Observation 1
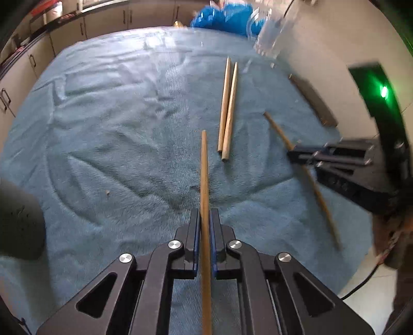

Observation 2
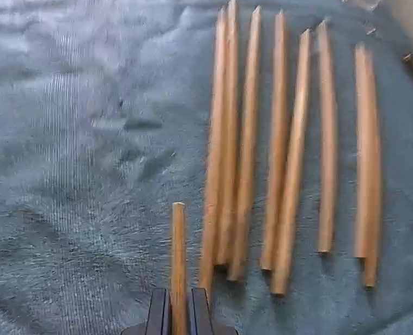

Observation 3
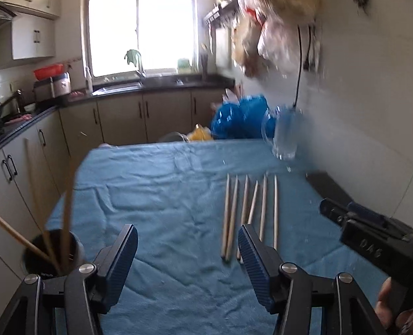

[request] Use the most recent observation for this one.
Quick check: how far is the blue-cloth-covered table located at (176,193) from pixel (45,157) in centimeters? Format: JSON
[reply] {"result_cm": 121.5}
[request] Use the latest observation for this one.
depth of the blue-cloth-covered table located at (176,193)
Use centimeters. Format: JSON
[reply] {"result_cm": 42.7}
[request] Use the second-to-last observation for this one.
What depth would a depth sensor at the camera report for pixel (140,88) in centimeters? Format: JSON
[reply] {"result_cm": 19.2}
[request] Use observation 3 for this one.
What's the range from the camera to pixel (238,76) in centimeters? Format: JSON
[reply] {"result_cm": 136.2}
